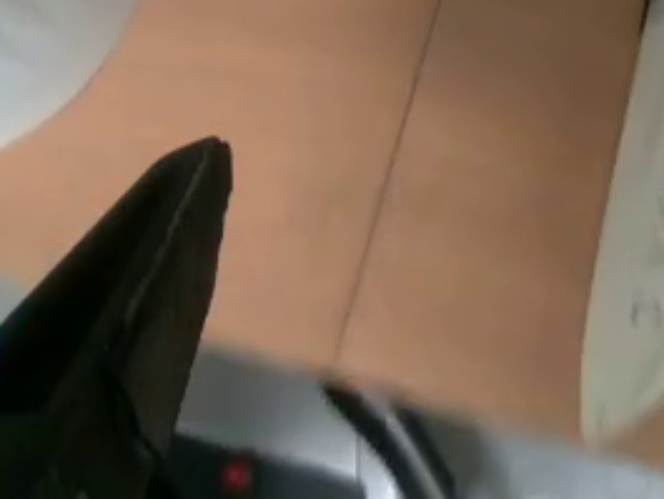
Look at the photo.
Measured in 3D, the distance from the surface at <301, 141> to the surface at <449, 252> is 65 millimeters.
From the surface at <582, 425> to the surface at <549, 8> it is 144 millimeters.
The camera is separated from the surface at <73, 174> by 307 millimeters.
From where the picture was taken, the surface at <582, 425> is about 268 millimeters away.
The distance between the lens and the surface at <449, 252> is 279 millimeters.
